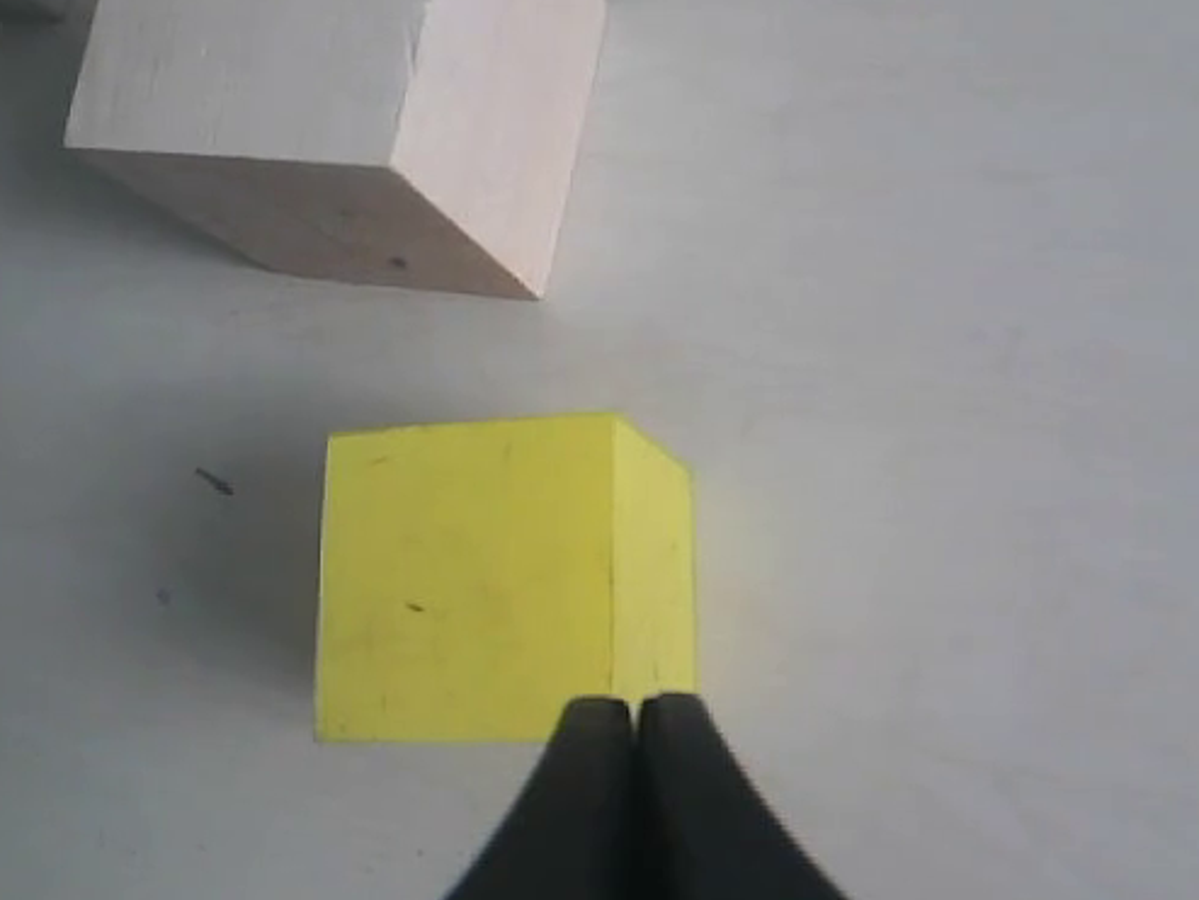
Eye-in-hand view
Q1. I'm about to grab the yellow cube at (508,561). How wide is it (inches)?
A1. It's about 3.1 in across.

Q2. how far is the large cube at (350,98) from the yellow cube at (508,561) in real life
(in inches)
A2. Roughly 3.6 in.

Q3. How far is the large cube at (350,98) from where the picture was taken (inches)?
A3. 9.0 in, roughly.

